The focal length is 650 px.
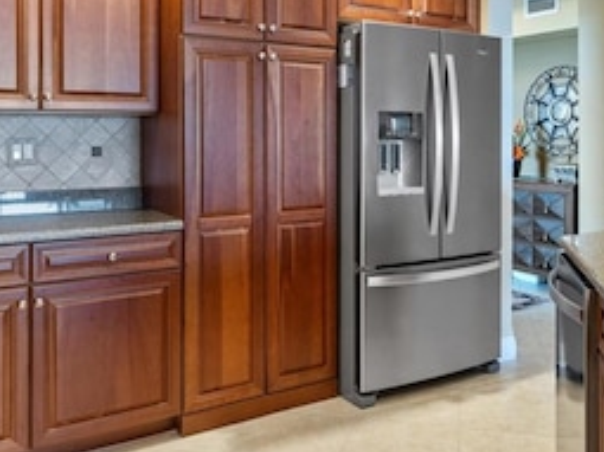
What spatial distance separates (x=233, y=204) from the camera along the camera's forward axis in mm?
2918

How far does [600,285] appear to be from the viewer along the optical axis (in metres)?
1.65

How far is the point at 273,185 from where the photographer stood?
2998 mm

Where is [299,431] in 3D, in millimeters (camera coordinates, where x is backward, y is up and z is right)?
(-2949, -874, 0)

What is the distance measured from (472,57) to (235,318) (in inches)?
68.2

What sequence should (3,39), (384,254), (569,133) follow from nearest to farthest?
(3,39) < (384,254) < (569,133)

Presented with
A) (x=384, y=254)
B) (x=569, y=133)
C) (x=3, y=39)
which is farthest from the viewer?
(x=569, y=133)

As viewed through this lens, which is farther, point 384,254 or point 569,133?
point 569,133

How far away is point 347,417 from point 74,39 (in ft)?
6.77

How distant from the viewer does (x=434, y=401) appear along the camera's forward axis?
326 centimetres

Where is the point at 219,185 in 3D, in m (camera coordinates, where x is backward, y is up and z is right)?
(-2.88, 0.19, -0.36)

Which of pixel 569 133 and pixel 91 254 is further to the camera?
pixel 569 133

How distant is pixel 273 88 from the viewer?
2.94m

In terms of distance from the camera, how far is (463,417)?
307cm

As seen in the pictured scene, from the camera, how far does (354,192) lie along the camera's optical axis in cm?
308

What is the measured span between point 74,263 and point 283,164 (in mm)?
985

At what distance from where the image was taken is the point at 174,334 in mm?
2869

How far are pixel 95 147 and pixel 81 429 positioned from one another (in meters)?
1.25

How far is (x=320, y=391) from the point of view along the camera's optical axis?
3.25 meters

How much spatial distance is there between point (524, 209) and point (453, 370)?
2.48m

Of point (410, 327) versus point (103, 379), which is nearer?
point (103, 379)

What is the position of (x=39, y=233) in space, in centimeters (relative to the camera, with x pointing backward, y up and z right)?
(-251, -1, -98)

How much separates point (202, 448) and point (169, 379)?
0.31m
